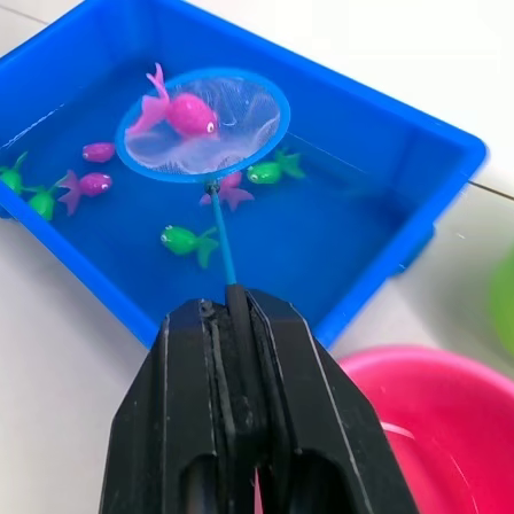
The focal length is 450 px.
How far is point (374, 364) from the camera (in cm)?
17.9
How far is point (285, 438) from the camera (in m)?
0.06
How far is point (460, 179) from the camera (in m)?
0.21
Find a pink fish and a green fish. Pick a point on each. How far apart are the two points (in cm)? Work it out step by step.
Pink fish: at (93, 184), depth: about 31.7 cm
Green fish: at (177, 240), depth: about 28.3 cm
Gap across the image: about 7.4 cm
Depth gap = 31.7 - 28.3 = 3.4 cm
Distance = sqrt(gap across the image^2 + depth gap^2) = sqrt(7.4^2 + 3.4^2) = 8.1 cm
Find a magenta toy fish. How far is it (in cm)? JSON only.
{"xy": [187, 114], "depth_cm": 21.9}
